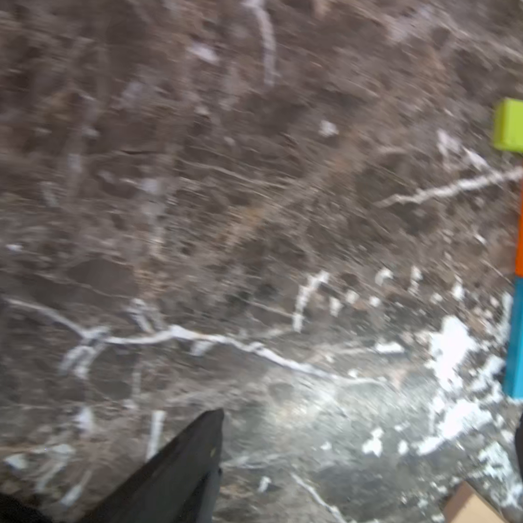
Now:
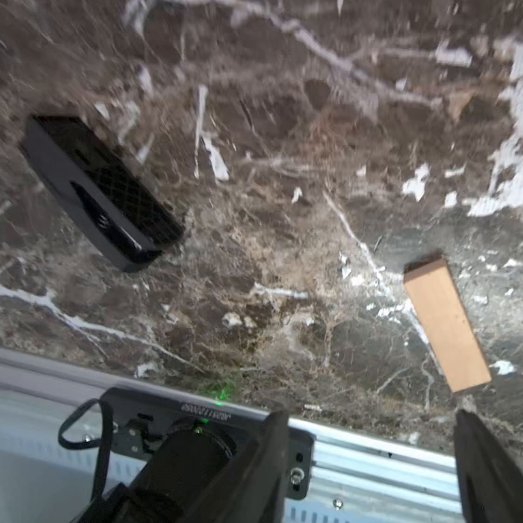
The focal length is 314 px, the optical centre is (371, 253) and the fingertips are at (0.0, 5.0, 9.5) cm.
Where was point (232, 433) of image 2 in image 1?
out of view
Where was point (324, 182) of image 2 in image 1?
[292, 464]
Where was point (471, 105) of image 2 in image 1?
[407, 377]
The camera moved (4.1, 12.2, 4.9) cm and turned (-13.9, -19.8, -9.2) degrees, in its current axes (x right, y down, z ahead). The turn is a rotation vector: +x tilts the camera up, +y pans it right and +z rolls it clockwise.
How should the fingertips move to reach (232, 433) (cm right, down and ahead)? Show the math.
In image 1: out of view, so can't triangulate
Depth: about 27.7 cm
Right of the camera: about -12.2 cm
Down from the camera: about 14.9 cm
Offset = (right, down, depth) - fingertips = (-12.2, 14.9, 27.7) - (0.0, 5.0, 9.5) = (-12.2, 9.9, 18.2) cm
If I closed now, would that point be between the fingertips? no
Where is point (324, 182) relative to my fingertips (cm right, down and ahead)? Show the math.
In image 1: (292, 464)
Lens distortion: small, but non-square pixels can throw off triangulation
Depth: about 20.9 cm
Right of the camera: about -3.1 cm
Down from the camera: about -4.4 cm
Offset = (right, down, depth) - fingertips = (-3.1, -4.4, 20.9) - (0.0, 5.0, 9.5) = (-3.1, -9.4, 11.4) cm
If I closed now, would that point be between the fingertips? no
